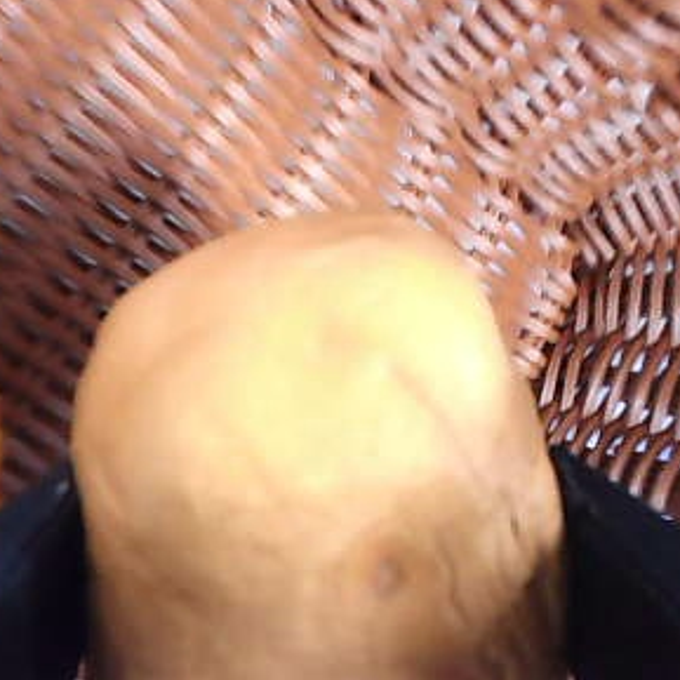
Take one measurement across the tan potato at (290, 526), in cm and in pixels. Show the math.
True size ~ 5.9 cm
Edge pixels: (87, 531), (560, 520)
Size in pixels = sqrt((560 - 87)**2 + (531 - 520)**2) = 473 px
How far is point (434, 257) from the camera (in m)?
0.134
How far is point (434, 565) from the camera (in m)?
0.124
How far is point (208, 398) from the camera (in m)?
0.122
